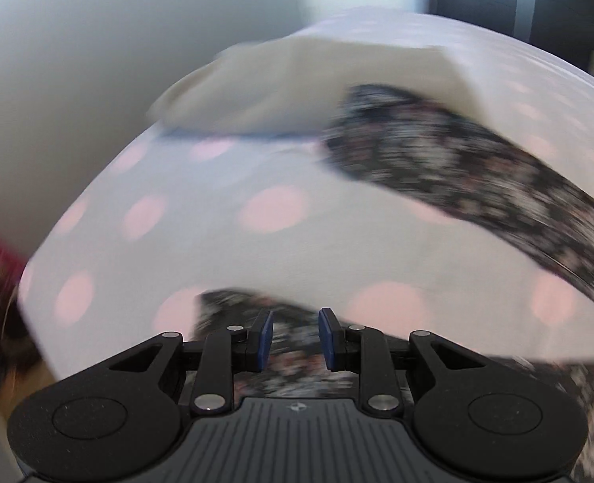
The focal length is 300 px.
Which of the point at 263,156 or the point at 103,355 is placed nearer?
the point at 103,355

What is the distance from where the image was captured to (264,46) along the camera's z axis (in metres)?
0.46

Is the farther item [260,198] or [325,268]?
[260,198]

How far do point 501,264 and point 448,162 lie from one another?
14.9cm

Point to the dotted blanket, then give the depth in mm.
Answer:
(217, 258), 307 mm

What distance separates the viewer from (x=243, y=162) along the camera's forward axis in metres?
0.39

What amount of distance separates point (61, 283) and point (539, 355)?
58.9 centimetres

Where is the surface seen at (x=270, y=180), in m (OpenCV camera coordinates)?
(-0.034, -0.077, 0.364)

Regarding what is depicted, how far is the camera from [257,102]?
41.3 cm

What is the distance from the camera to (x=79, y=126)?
3.098 feet

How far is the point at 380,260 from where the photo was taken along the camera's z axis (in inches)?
10.96

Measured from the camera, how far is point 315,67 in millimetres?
399

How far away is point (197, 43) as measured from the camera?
1240mm

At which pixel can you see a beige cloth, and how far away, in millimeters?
(296, 87), 391 millimeters

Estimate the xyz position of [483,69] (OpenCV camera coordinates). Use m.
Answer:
(0.480, -0.447, 0.552)

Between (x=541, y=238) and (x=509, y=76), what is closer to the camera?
(x=541, y=238)

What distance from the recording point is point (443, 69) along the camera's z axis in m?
0.37

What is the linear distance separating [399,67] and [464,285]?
33.2cm

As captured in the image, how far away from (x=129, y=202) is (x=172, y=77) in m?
1.21
